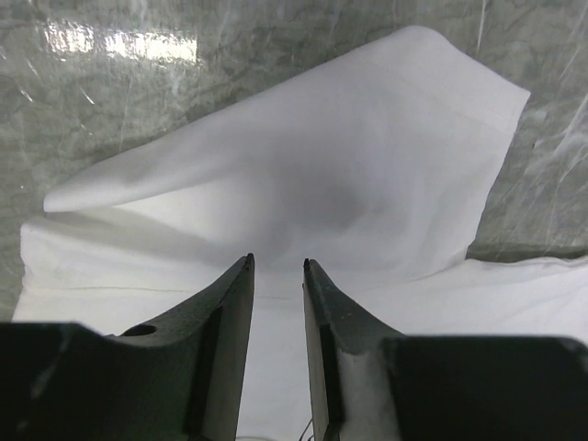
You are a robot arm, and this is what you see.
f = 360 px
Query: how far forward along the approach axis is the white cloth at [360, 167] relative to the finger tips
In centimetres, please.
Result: ~4.7cm
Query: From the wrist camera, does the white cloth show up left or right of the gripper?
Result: Right
